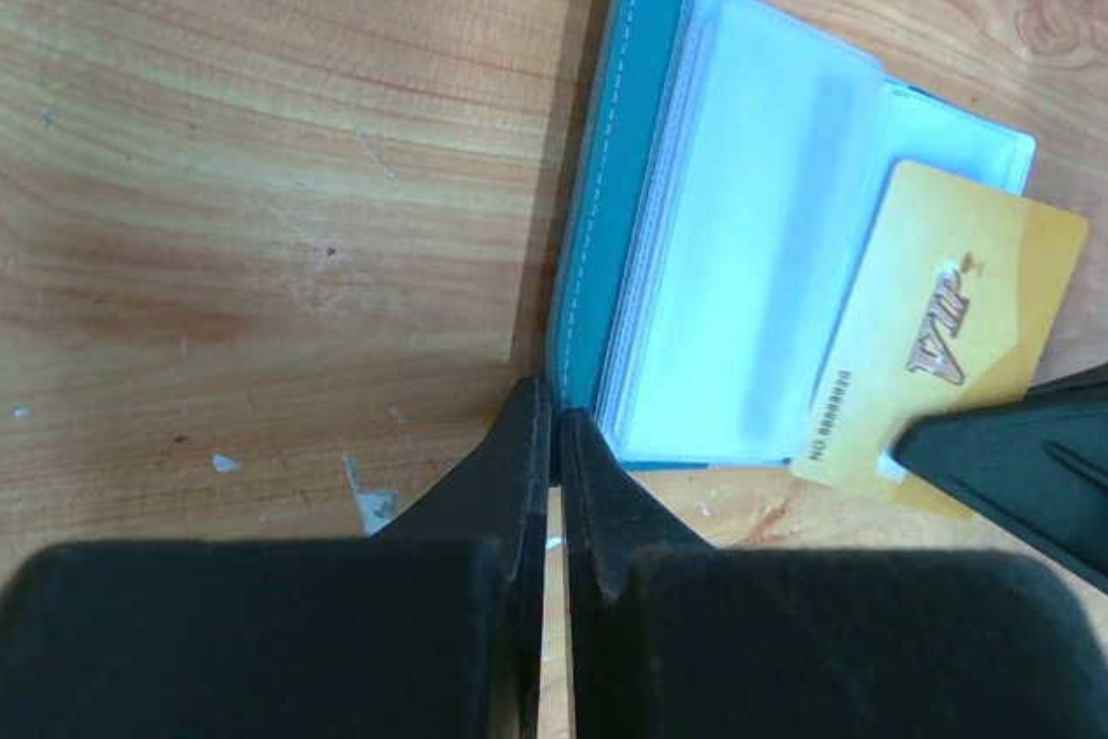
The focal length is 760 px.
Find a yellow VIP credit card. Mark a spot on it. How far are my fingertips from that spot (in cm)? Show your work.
Where the fingertips would meet: pixel (562, 421), depth ~ 14.9 cm
Yellow VIP credit card: pixel (970, 248), depth ~ 18.5 cm
Forward = object depth - fingertip depth = 18.5 - 14.9 = 3.6 cm
Right of the fingertips ~ 10.1 cm
Down from the fingertips ~ -3.8 cm
Straight-line distance = sqrt(forward**2 + right**2 + down**2) = sqrt(3.6**2 + 10.1**2 + (-3.8)**2) = 11.4 cm
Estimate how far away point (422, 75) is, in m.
0.126
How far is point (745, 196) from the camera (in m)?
0.155
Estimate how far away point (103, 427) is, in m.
0.109
